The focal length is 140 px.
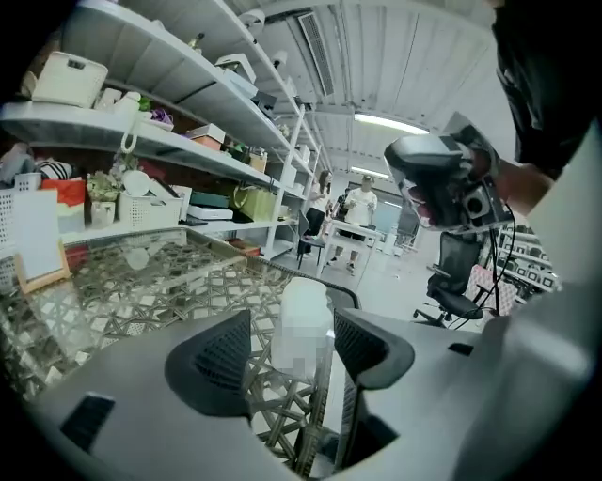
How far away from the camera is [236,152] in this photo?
0.824m

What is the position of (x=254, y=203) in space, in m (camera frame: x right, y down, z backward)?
(-0.358, -0.305, -1.135)

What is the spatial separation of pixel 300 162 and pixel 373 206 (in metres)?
1.253

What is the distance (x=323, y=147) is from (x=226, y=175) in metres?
2.791

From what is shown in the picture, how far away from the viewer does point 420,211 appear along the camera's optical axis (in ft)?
0.424

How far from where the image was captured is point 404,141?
9.1 cm

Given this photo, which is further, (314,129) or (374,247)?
(314,129)

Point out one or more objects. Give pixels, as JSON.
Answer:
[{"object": "cotton swab container", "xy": [303, 322]}, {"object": "woven-lattice table", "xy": [142, 283]}]

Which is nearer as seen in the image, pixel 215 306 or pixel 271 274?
pixel 215 306

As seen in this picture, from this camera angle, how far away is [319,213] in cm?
228.6

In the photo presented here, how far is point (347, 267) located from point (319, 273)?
0.988m

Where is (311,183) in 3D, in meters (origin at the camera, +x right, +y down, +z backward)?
(0.242, -0.960, -2.314)

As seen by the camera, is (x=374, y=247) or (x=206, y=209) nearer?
(x=206, y=209)

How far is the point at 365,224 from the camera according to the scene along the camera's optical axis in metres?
2.088

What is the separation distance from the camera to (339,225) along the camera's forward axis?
1.448 meters

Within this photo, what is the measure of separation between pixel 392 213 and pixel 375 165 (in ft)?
7.397

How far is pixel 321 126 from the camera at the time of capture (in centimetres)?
271.7

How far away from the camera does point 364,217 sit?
206.4 centimetres
